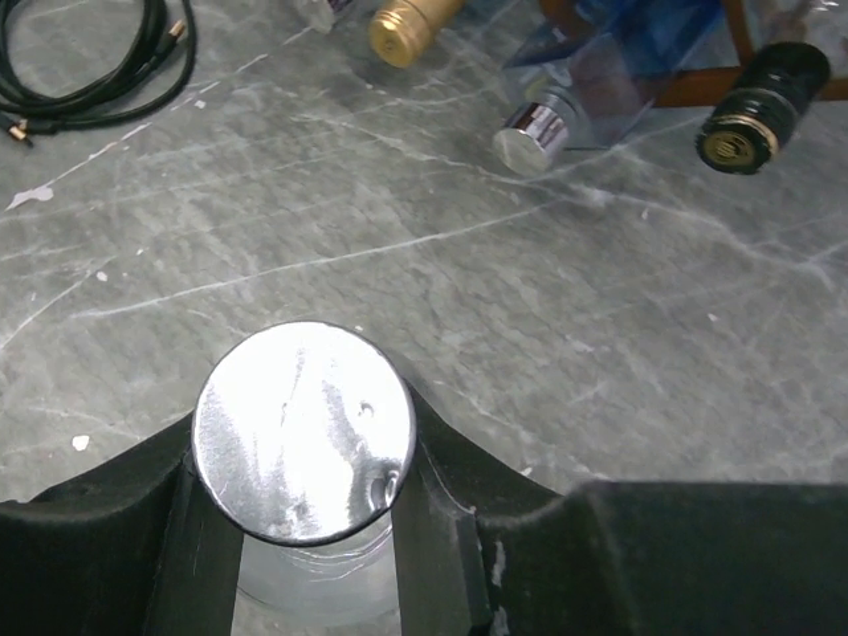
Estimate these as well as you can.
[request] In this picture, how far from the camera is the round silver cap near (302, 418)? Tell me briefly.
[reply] In camera coordinates, the round silver cap near (302, 418) has a depth of 86 millimetres.
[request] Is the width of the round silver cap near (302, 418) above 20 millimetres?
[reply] Yes
